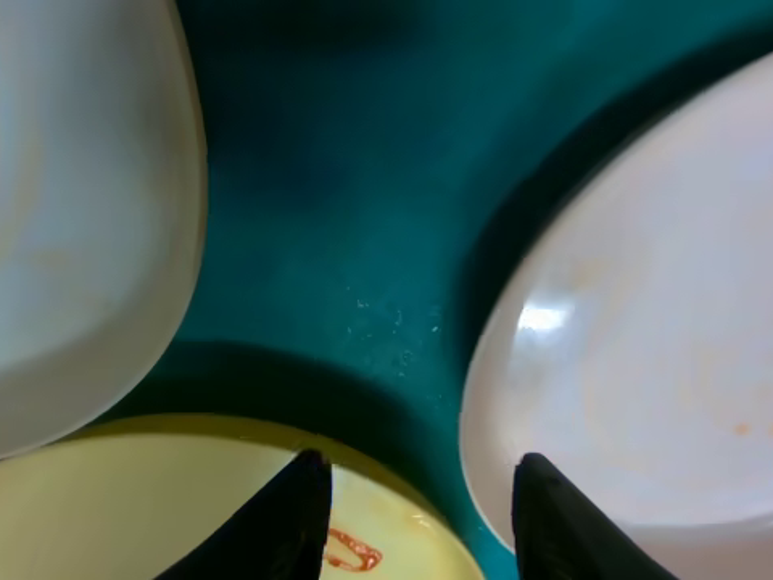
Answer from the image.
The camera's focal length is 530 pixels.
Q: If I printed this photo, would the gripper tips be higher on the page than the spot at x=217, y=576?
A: Yes.
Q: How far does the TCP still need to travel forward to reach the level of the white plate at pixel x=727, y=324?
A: 5.5 cm.
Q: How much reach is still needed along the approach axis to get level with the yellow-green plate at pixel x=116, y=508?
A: 4.4 cm.
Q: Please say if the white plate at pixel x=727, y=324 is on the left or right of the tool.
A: Right.
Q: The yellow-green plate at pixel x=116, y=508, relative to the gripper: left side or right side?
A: Left.
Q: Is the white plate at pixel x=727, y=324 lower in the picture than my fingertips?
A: No.
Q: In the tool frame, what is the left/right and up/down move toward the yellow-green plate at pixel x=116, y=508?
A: 9.4 cm to the left; 5.9 cm down.
